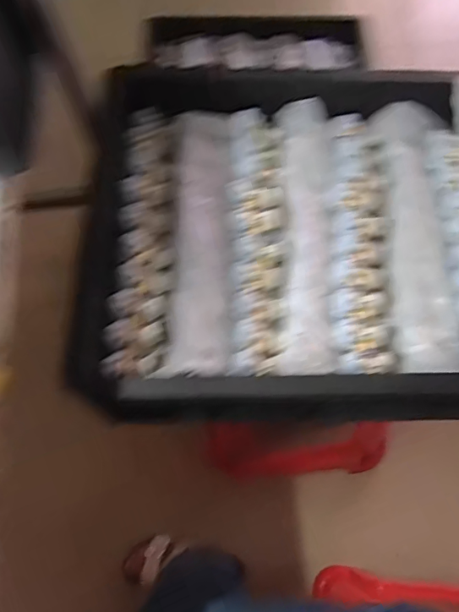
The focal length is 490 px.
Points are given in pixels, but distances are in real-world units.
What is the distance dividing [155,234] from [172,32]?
3.339ft

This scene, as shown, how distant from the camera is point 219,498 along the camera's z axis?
96.2 cm

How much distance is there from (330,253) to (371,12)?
55.41 inches

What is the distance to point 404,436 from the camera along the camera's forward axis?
937 mm

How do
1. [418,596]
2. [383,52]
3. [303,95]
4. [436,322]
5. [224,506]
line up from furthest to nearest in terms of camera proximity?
[383,52] → [224,506] → [418,596] → [303,95] → [436,322]

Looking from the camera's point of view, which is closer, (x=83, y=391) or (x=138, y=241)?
(x=83, y=391)

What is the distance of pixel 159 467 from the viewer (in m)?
0.98

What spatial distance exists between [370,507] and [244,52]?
120.1 cm

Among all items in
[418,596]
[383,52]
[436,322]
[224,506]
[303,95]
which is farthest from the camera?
[383,52]

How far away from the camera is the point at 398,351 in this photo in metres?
0.50

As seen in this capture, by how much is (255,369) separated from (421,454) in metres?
0.62

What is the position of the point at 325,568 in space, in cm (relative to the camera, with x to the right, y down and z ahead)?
(19.1, 52.5, 89.4)

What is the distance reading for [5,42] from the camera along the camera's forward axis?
380 mm

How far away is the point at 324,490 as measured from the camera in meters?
0.94

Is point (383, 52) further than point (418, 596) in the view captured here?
Yes

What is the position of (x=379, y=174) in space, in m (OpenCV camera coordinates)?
(0.179, -0.149, 0.589)

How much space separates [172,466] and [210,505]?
11.3 cm

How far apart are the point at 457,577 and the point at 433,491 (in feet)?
0.59

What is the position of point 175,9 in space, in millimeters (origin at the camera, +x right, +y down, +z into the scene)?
(-184, -1088, 2093)

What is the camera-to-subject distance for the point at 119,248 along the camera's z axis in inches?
22.41

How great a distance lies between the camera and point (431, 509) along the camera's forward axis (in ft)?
3.01

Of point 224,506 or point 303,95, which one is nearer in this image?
point 303,95

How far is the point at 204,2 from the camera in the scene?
80.86 inches
